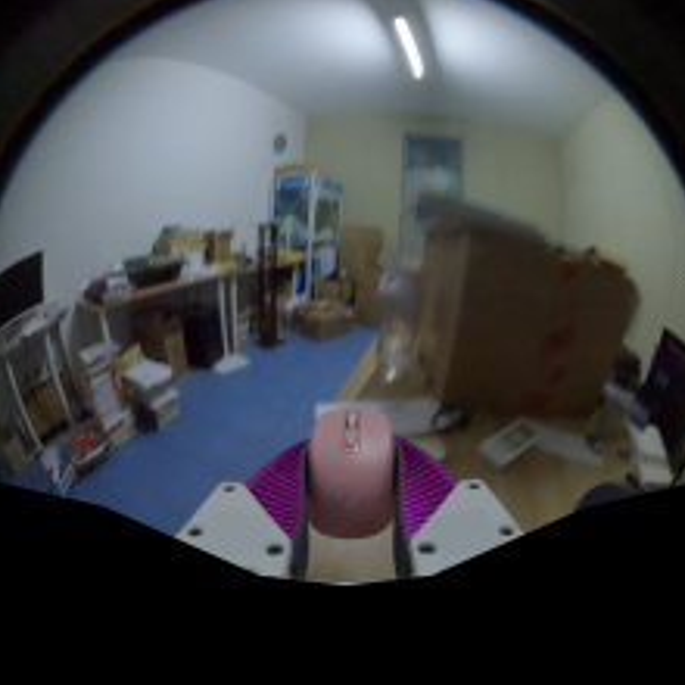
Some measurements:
Operator: Checking: how far is the surface at (157, 169) from my camera right now?
Robot: 4.8 ft.
Operator: Can you tell how far the surface at (175, 400) is from the camera?
Robot: 4.5 ft.
Operator: What's the distance between the surface at (157, 169) and the surface at (319, 281)?
Robot: 7.3 ft.
Operator: Quick one: depth of the surface at (132, 250)?
Robot: 5.0 ft.
Operator: i need the depth for the surface at (319, 281)
Robot: 10.4 ft.
Operator: How long would a straight line from the surface at (147, 263) to the surface at (468, 151) be?
Robot: 13.1 ft.
